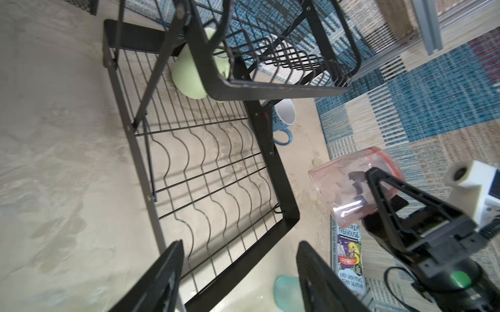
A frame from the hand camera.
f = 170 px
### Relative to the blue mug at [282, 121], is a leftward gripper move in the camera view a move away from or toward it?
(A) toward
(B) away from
B

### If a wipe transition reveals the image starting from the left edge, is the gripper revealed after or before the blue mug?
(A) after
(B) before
B

